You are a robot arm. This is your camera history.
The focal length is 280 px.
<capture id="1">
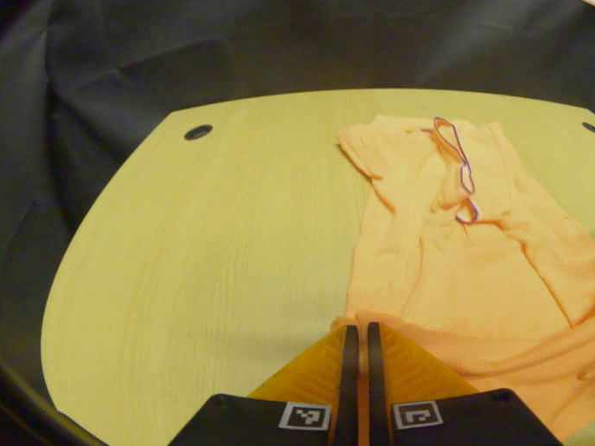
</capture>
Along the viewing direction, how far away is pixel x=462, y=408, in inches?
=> 2.2 inches.
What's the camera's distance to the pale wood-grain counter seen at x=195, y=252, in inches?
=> 11.3 inches.
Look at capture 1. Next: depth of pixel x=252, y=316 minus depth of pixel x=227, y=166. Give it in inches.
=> -6.4 inches.
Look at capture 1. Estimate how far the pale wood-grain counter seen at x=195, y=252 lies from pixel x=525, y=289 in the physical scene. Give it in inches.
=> 13.1 inches.
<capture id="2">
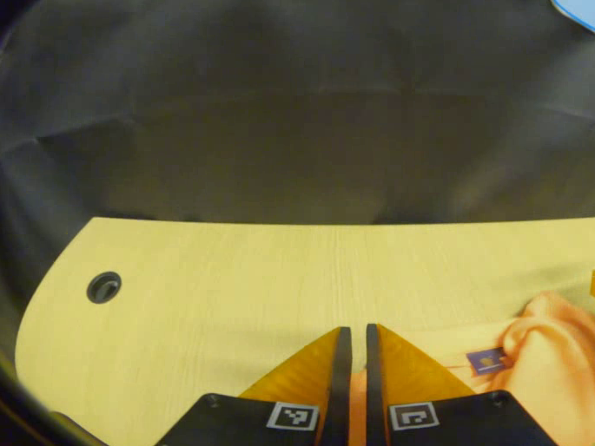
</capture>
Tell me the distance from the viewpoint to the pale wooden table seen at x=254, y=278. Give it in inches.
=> 11.5 inches.
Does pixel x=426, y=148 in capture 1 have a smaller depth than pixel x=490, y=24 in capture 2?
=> No.
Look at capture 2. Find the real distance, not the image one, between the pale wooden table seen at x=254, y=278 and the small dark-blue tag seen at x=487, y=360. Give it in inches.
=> 9.6 inches.
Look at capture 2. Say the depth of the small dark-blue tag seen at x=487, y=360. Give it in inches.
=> 6.6 inches.
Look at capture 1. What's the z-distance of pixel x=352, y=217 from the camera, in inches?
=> 11.2 inches.
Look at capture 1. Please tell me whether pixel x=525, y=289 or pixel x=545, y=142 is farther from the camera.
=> Pixel x=545, y=142.
